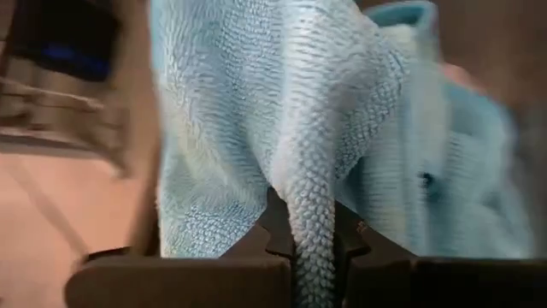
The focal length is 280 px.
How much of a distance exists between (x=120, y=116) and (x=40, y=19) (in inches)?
29.15

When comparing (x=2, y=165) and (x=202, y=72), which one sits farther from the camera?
(x=2, y=165)

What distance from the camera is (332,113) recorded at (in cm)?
8.3

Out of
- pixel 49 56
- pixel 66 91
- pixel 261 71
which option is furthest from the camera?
pixel 66 91

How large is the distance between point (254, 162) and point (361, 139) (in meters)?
0.038

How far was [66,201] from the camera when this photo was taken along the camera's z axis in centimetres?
214.5

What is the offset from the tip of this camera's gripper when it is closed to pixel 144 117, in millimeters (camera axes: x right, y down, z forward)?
(-850, -269, 1648)

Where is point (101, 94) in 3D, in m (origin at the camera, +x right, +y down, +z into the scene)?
(-1.308, -0.467, 2.057)

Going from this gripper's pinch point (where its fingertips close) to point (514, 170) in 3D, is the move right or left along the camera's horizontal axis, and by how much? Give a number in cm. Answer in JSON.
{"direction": "right", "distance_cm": 13.9}

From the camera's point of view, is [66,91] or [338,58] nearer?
[338,58]

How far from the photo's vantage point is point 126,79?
190.1cm

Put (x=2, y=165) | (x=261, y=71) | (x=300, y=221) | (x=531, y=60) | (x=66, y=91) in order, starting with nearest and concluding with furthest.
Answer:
(x=300, y=221), (x=261, y=71), (x=531, y=60), (x=66, y=91), (x=2, y=165)

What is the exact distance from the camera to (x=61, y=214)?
2.154 meters

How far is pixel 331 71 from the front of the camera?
3.19 inches

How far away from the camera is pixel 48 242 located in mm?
2222

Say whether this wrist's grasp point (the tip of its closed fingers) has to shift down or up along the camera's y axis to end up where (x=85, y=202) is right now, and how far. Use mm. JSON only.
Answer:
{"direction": "down", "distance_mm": 311}

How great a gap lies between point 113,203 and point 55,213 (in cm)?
82.3

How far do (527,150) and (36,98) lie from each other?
8.492ft

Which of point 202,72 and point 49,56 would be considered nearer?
point 202,72

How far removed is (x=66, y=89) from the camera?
6.721 feet

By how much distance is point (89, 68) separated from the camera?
1960 millimetres

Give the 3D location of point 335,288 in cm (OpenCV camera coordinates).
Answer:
(1.5, 3.3, 6.8)

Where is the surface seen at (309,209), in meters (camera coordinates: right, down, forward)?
(0.009, 0.014, 0.075)

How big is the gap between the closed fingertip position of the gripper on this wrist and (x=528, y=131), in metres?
0.163

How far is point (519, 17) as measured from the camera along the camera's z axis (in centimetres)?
17.9

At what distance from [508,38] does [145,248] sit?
39.4cm

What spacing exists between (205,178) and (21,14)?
234.8 cm
